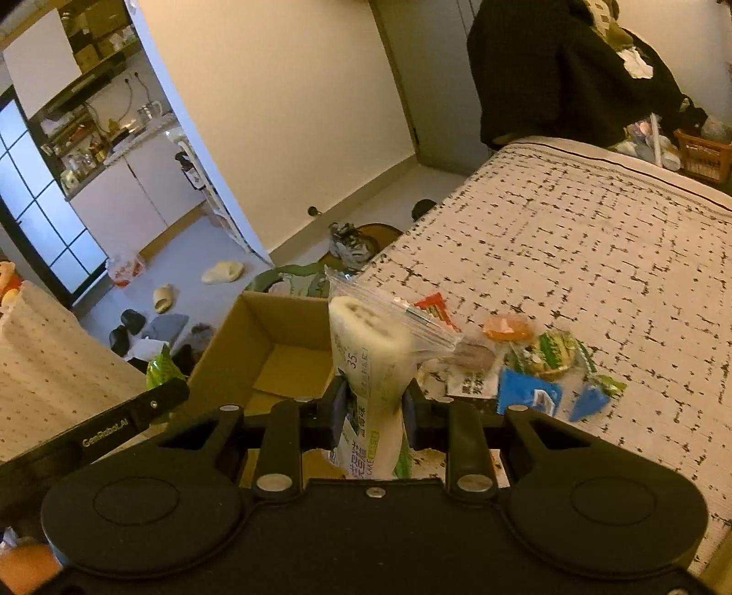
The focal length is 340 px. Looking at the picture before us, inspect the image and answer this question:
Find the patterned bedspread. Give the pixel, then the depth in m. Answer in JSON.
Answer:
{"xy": [595, 256], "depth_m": 0.369}

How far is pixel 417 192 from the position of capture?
1508 mm

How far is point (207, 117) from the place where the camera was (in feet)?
3.184

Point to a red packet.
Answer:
[435,307]

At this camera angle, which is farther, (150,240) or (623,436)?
(150,240)

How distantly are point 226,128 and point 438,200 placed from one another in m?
0.915

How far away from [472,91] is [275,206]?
3.055ft

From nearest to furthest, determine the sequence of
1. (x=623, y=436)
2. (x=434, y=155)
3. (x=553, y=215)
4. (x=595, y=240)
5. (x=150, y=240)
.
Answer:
(x=623, y=436), (x=595, y=240), (x=553, y=215), (x=434, y=155), (x=150, y=240)

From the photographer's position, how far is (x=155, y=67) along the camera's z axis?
858 mm

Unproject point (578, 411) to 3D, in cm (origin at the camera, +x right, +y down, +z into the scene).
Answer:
(17.5, 9.6, 24.7)

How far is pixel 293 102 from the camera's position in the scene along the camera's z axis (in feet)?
3.785

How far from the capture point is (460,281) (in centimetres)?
42.4

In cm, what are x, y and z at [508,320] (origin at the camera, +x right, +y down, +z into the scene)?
(13.6, 2.1, 33.4)

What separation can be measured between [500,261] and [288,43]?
121.3 centimetres

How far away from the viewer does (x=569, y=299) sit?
34.4 cm

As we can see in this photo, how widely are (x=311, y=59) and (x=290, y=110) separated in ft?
0.792

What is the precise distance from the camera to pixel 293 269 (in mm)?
1350

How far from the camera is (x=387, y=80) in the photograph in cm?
136.0

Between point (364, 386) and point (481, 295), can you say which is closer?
point (364, 386)

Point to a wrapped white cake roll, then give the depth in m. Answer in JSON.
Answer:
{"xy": [373, 348], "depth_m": 0.108}
